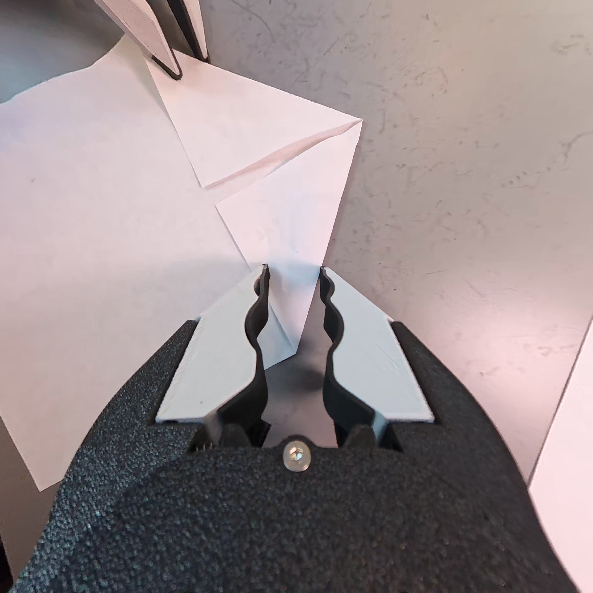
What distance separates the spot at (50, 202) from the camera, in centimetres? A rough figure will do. Depth: 15 cm.
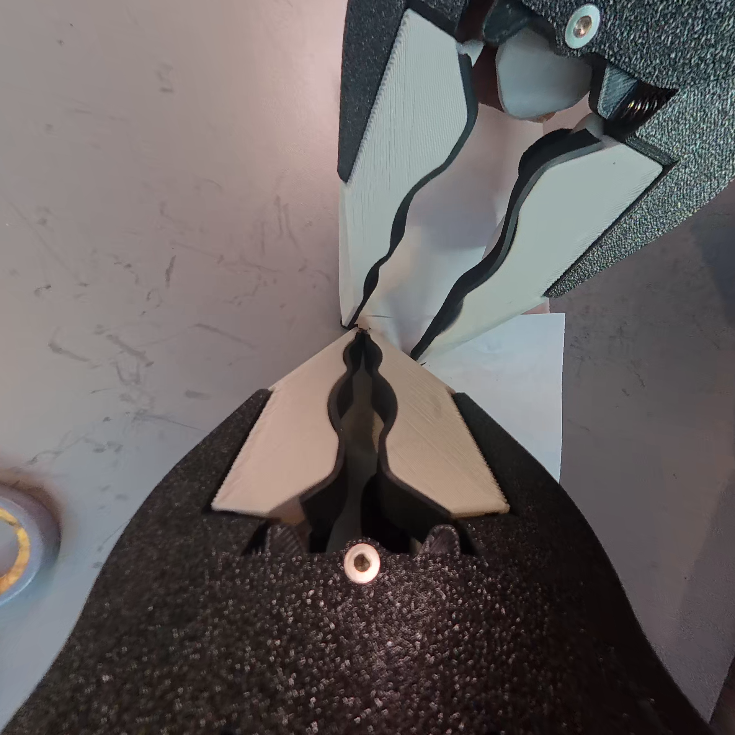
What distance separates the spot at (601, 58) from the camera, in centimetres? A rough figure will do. Depth: 7 cm.
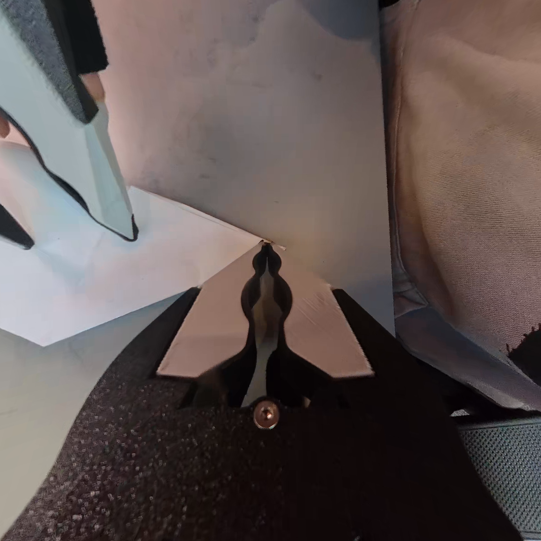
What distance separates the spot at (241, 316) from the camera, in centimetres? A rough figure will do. Depth: 8 cm.
